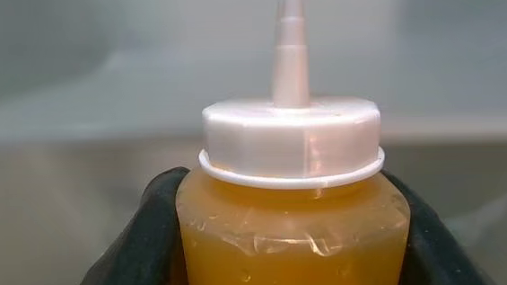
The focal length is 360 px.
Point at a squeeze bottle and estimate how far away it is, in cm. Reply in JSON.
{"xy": [294, 223], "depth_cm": 5.8}
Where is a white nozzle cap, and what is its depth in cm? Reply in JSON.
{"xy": [289, 142], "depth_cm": 5.8}
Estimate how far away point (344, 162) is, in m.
0.06
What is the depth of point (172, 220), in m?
0.07
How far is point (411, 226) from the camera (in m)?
0.07
